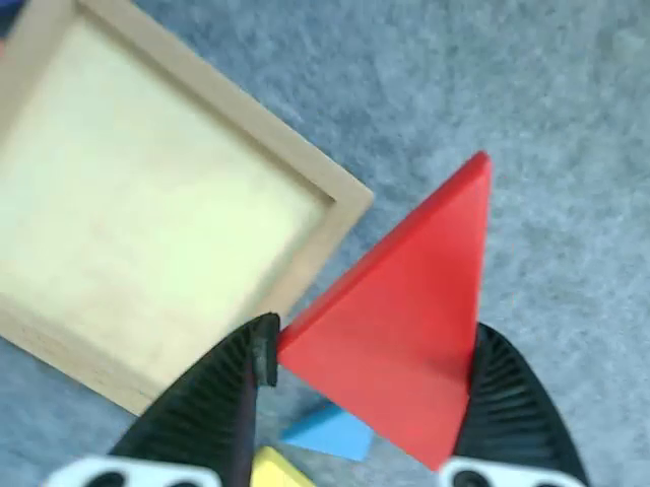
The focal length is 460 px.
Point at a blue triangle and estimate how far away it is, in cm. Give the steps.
Pixel: (330, 430)
Endpoints: (300, 421), (371, 439)
Size in the image = √((371 - 300)² + (439 - 421)²) = 73 px
Physical size ≈ 2.9 cm
Distance = focal length × physical size / size in the image = 460 × 2.9 / 73 = 18.3 cm
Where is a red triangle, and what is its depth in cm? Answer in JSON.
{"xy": [382, 344], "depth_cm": 10.9}
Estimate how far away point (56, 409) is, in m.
0.18
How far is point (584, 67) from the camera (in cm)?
16.4
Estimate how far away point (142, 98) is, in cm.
15.3
